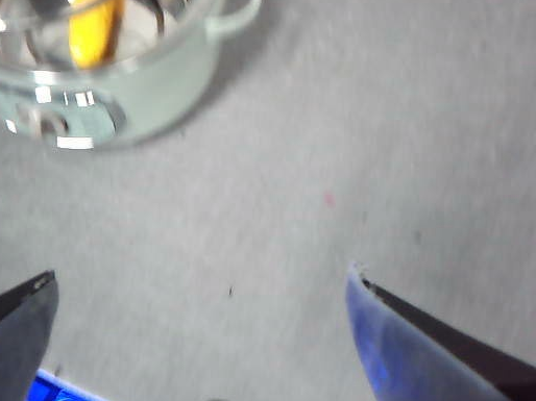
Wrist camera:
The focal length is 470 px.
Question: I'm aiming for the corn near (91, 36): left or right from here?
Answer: left

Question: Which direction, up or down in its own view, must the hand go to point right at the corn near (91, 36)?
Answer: up

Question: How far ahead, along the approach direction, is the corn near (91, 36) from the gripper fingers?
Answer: roughly 33.6 cm

